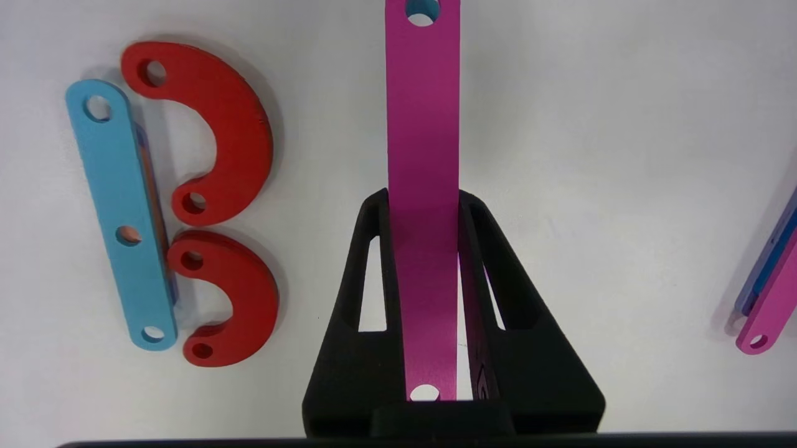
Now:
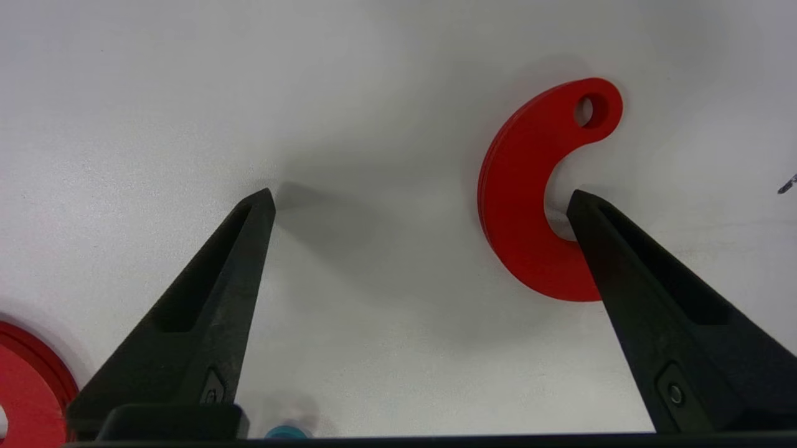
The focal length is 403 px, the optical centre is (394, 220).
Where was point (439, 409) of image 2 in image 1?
[588, 24]
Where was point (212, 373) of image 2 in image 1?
on the gripper
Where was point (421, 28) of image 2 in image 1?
out of view
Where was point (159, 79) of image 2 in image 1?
out of view
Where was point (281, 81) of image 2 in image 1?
out of view
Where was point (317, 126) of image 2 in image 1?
out of view
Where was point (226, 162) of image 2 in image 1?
out of view
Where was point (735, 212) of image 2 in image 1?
out of view
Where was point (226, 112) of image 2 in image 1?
out of view
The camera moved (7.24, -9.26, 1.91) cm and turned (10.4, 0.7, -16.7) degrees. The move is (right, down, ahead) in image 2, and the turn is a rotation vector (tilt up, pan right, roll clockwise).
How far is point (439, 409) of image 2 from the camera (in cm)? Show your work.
Same point in image 1: (588, 24)
Lens distortion: small
Corrected for the turn = (588, 24) rotated by (-10.4, -0.7, 16.7) degrees = (607, 166)
Parallax in y = 166 - 409 = -243 px
Pixels from centre = 166 - 220 = -54 px
Depth = (focal length * move down - pixels from centre * move ahead) / parallax = (403 * (-9.26) - (-54) * 1.91) / (-243) = (-3731.78 - (-103.14)) / (-243) = -3628.64 / (-243) = 14.9 cm
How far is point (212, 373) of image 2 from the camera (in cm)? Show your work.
Same point in image 1: it moves with the camera, so can't triangulate
Depth: about 7.8 cm
